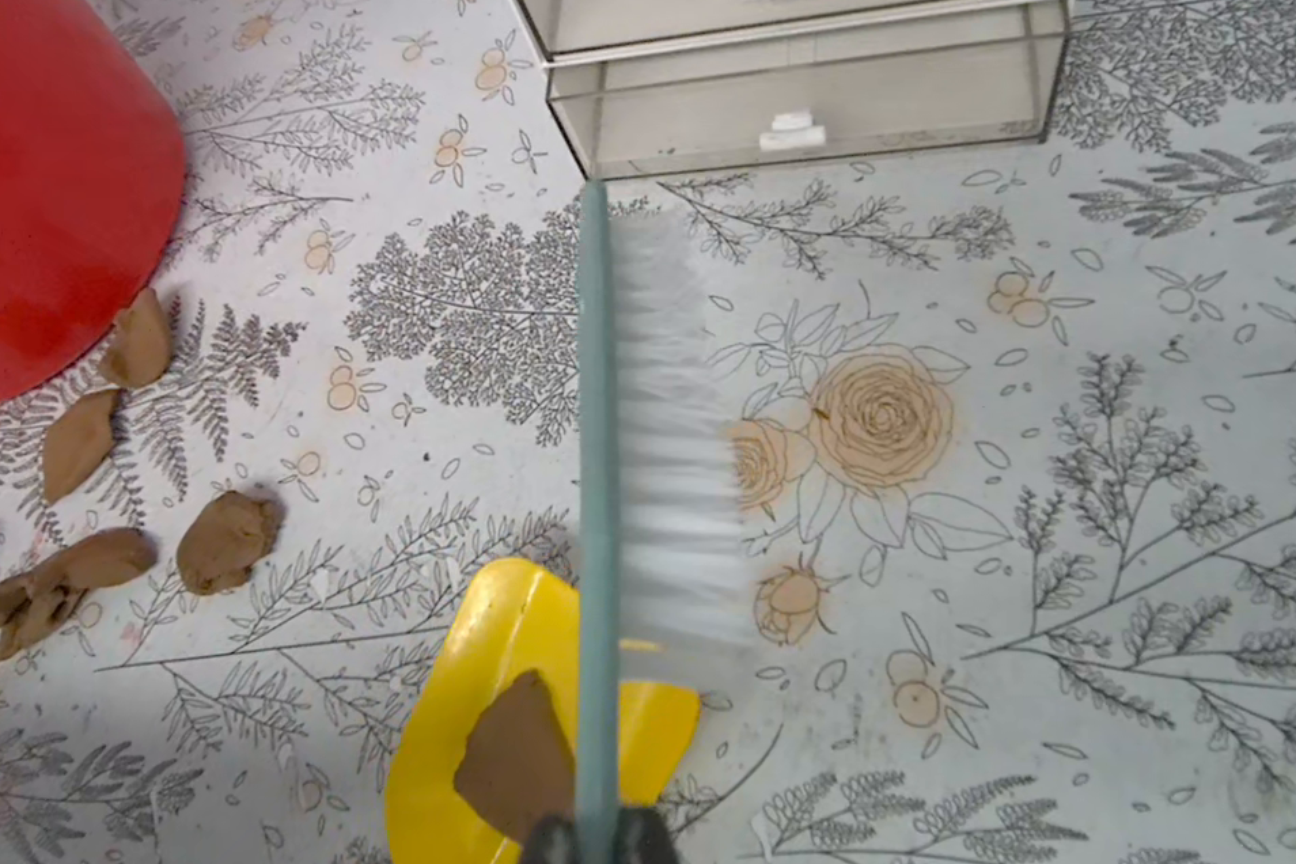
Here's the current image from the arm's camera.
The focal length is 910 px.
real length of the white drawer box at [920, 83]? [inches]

6

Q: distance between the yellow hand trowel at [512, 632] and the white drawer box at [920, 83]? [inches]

7

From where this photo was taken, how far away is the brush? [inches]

4

